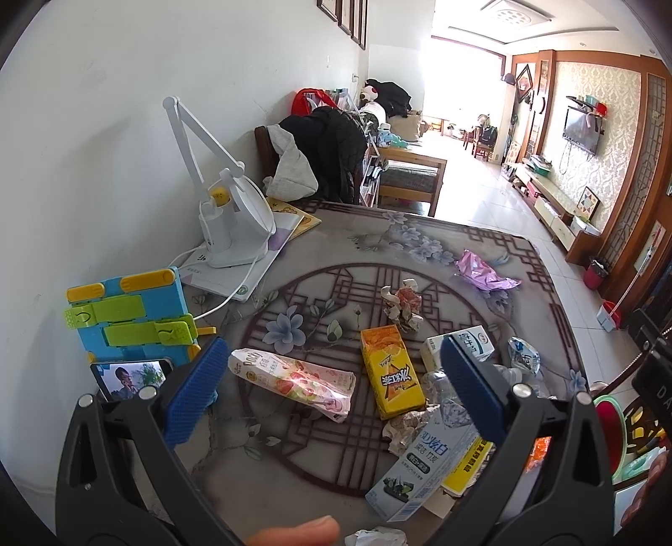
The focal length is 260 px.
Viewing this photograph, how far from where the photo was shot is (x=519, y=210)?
2.500 meters

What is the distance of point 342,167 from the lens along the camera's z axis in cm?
81.7

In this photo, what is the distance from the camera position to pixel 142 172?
1.177 feet

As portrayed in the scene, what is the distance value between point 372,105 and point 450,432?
270.5 centimetres

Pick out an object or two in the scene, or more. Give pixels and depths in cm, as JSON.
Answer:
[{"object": "boxy yellow carton", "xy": [391, 372], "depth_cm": 31.0}, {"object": "crinkled pink wrapper", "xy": [294, 381], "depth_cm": 28.2}, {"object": "glossy table", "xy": [319, 474], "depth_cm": 23.6}]

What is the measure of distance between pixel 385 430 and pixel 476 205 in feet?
9.053

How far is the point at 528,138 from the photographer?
2.912 meters

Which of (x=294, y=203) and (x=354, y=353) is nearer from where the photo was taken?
(x=354, y=353)

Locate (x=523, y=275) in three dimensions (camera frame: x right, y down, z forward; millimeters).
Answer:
(467, 29, 512)

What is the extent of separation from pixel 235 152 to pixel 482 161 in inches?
185.92

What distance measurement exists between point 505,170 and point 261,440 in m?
4.659

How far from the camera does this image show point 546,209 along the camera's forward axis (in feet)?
7.061

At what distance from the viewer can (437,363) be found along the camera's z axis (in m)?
0.320

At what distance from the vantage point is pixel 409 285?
16.51 inches

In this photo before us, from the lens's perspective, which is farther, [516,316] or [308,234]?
[308,234]

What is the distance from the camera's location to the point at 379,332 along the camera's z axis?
0.360 metres

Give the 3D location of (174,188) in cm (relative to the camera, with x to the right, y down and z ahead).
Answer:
(-33.7, -15.9, 45.4)

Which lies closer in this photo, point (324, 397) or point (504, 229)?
point (324, 397)
